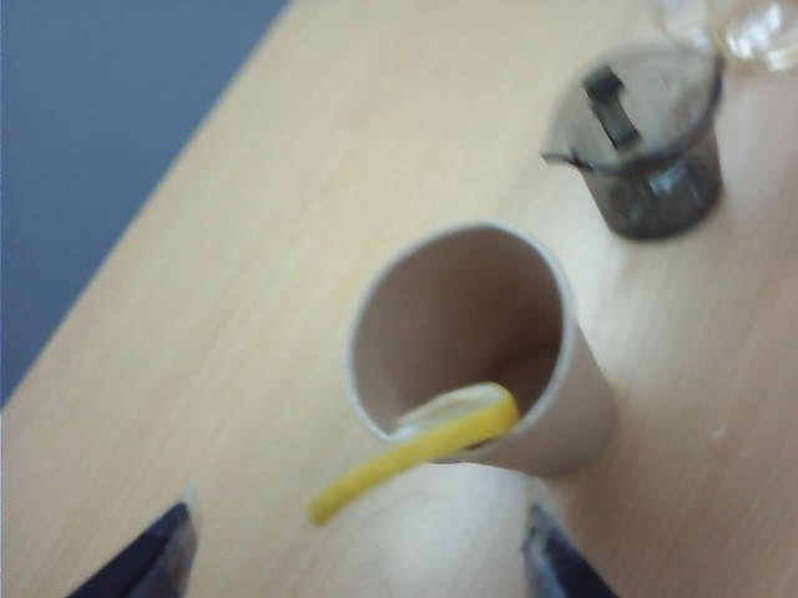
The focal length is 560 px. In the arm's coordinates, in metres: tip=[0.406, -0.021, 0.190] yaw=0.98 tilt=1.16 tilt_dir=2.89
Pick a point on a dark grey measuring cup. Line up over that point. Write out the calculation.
Dark grey measuring cup: pixel (632, 121)
Spot straight below the gripper: (632, 593)
Offset right in the image ≈ 0.041 m
Offset up in the image ≈ 0.177 m
Image right, in the arm's axes = (cos(yaw), sin(yaw)) = (cos(0.98), sin(0.98)) = (0.557, 0.830)
Image up, in the arm's axes = (-sin(yaw), cos(yaw)) = (-0.830, 0.557)
Move = offset right × image right + offset up × image up = 0.041 × (0.557, 0.830) + 0.177 × (-0.830, 0.557) = (-0.124, 0.133) m
Target = tip + move = (0.406, -0.021) + (-0.124, 0.133) = (0.282, 0.112) m
Distance to move = √((-0.124)² + 0.133²) = 0.182 m
Lined up already (within 0.02 m)? 0.182 ≥ 0.02, so no
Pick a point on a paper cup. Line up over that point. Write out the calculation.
Paper cup: pixel (471, 305)
Spot straight below the gripper: (632, 593)
Offset right in the image ≈ -0.023 m
Offset up in the image ≈ 0.092 m
Image right, in the arm's axes = (cos(yaw), sin(yaw)) = (cos(0.98), sin(0.98)) = (0.557, 0.830)
Image up, in the arm's axes = (-sin(yaw), cos(yaw)) = (-0.830, 0.557)
Move = offset right × image right + offset up × image up = -0.023 × (0.557, 0.830) + 0.092 × (-0.830, 0.557) = (-0.089, 0.032) m
Target = tip + move = (0.406, -0.021) + (-0.089, 0.032) = (0.317, 0.011) m
Distance to move = √((-0.089)² + 0.032²) = 0.095 m
Lined up already (within 0.02 m)? 0.095 ≥ 0.02, so no
